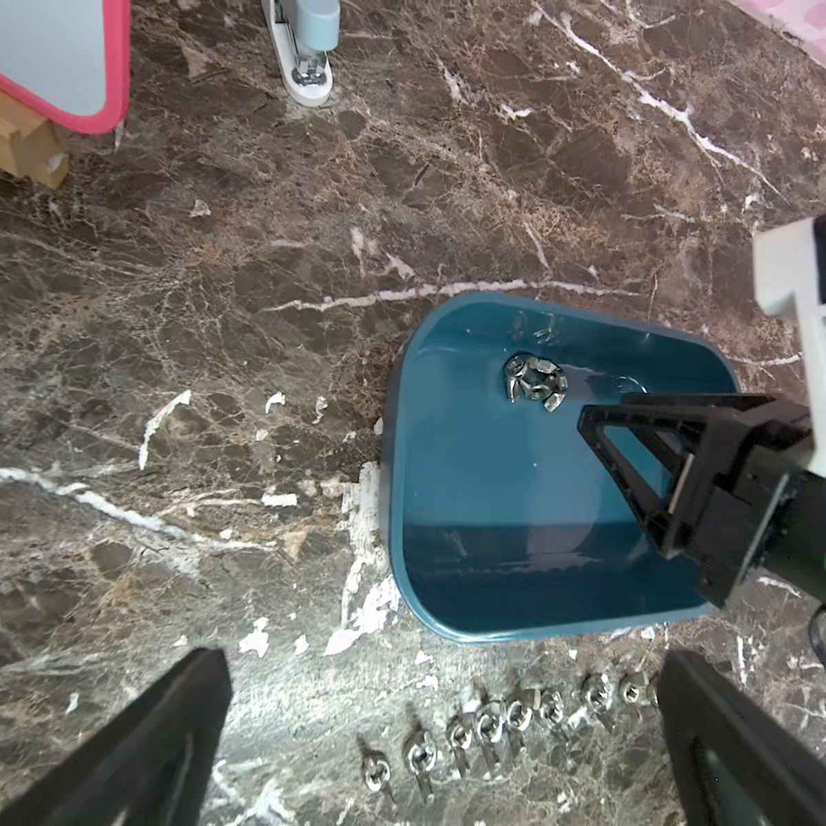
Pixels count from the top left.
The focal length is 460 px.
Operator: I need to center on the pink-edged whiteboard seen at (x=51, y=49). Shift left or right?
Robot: Left
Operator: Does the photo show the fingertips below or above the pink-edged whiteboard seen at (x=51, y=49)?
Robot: Below
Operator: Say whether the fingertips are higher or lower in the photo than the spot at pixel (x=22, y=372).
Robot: Lower
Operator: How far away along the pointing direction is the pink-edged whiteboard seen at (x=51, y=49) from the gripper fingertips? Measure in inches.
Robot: 5.0 inches
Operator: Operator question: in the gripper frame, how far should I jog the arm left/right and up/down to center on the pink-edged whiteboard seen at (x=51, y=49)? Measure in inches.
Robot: Left 5.1 inches / up 4.7 inches
